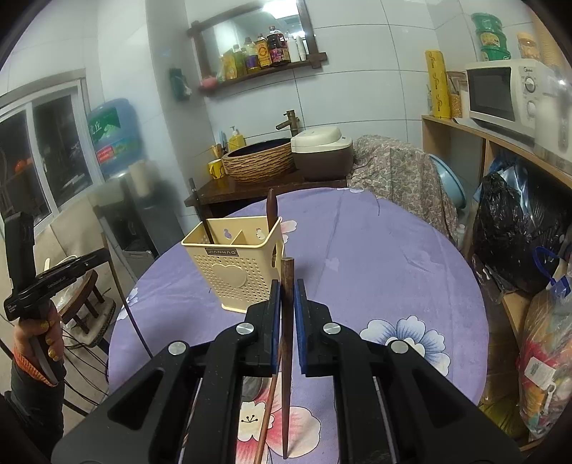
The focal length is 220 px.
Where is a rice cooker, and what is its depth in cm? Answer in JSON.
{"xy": [322, 154], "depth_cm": 74.3}
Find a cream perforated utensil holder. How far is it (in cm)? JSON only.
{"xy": [237, 268], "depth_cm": 28.8}
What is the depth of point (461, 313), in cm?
24.2
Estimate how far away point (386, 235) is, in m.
0.445
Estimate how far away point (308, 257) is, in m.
0.451
